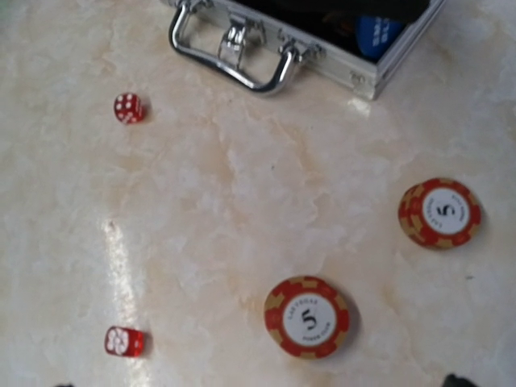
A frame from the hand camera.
(1) For my lab report, what is the width of the red-and-white chip near <307, 314>, in cm?
Solution: 4.4 centimeters
(2) In this image, which is closer: the red-and-white chip near <307, 314> or the case handle?
Solution: The red-and-white chip
(3) How far is the red die near <122, 342> from where the picture was taken, in cm?
Solution: 20.4 centimeters
